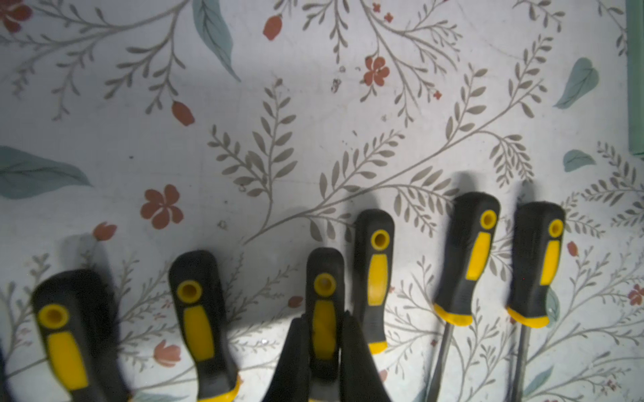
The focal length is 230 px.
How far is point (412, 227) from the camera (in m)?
0.112
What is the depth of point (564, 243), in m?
0.129
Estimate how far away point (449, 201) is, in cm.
11.4
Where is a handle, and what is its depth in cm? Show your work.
Location: (477, 208)
Edges: (449, 322), (480, 192)
Size in pixels = √((480 - 449)² + (322 - 192)²) = 134 px
Actual size ≈ 6.0 cm
Depth = focal length · actual size / size in pixels = 230 · 6.0 / 134 = 10.3 cm
